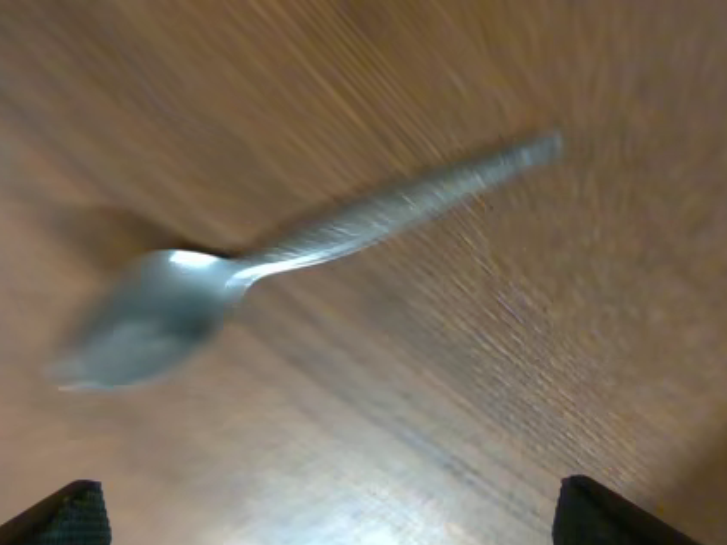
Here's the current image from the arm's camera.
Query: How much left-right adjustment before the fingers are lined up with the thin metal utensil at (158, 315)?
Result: left by 0.047 m
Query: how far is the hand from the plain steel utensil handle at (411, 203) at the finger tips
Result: 0.084 m
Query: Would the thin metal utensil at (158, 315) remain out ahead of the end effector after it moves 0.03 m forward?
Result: yes
